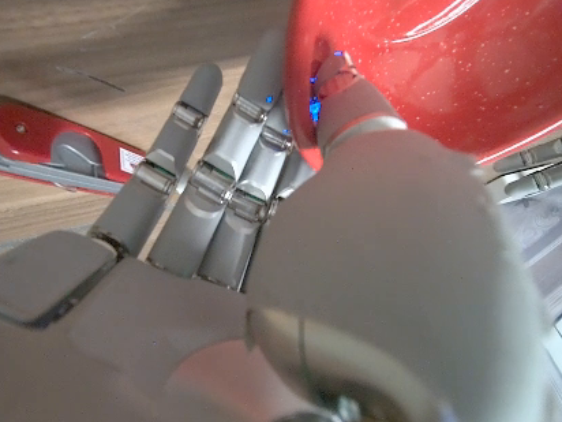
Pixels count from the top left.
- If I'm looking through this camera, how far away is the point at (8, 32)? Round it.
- 12 cm
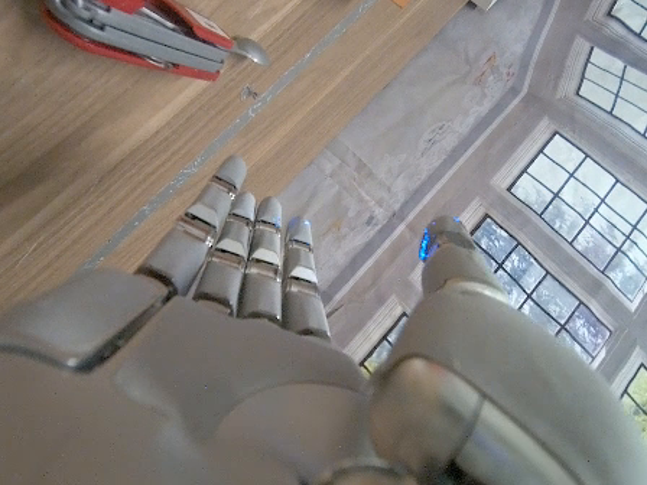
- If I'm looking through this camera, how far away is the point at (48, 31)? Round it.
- 14 cm
